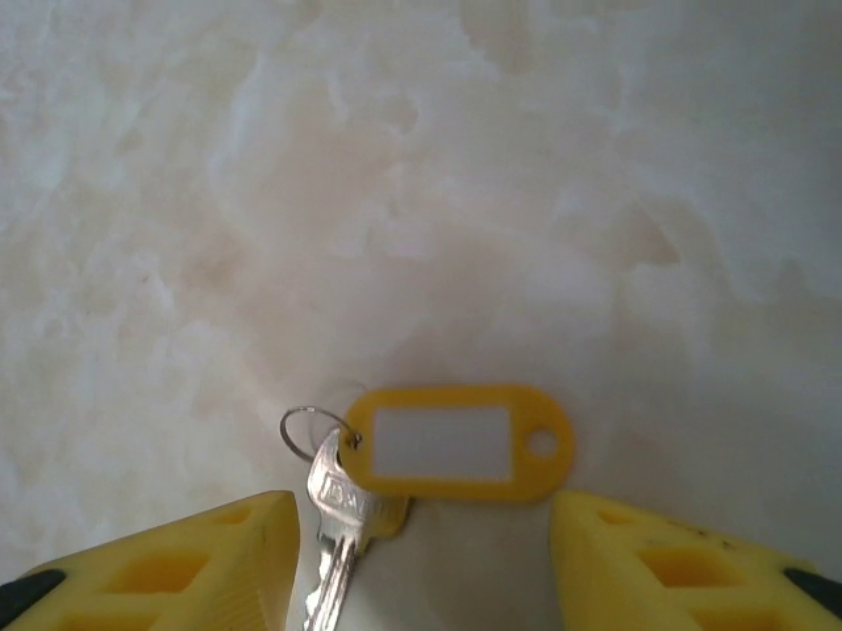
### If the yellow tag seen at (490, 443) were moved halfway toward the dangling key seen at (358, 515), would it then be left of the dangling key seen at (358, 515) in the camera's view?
No.

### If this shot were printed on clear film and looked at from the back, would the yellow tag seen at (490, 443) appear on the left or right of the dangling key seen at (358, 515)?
Left.

